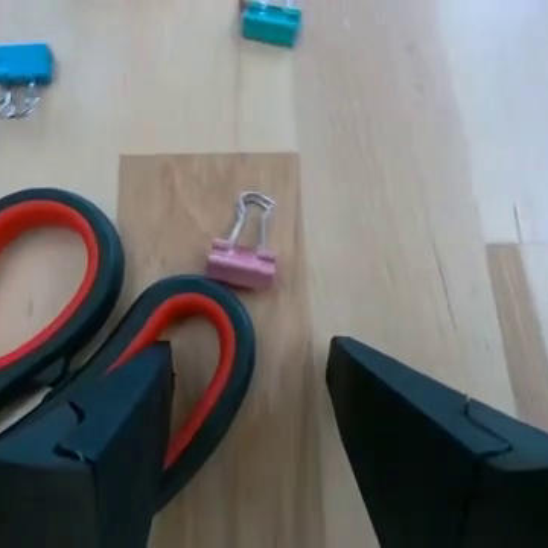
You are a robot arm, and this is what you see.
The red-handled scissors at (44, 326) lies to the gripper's left.
